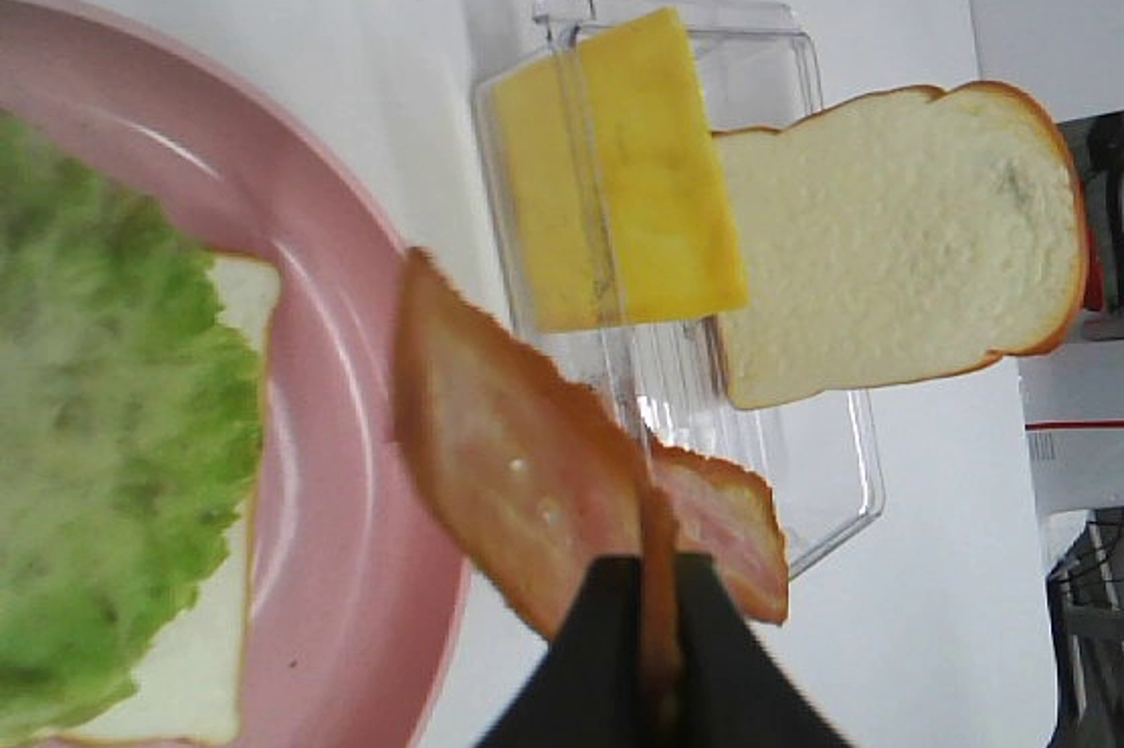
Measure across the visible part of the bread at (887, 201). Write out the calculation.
Actual span ≈ 10.0 cm
Opposite edges: (870, 96), (917, 379)
Span in pixels = sqrt((917 - 870)^2 + (379 - 96)^2) = 287 px
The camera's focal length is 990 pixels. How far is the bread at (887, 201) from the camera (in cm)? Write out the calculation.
Depth = focal length * actual span / span in pixels = 990 * 10.0 / 287 = 34.5 cm
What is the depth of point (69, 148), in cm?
21.6
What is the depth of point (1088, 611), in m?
3.094
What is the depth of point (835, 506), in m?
0.400
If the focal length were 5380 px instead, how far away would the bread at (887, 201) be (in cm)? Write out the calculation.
Depth = focal length * actual span / span in pixels = 5380 * 10.0 / 287 = 187.5 cm
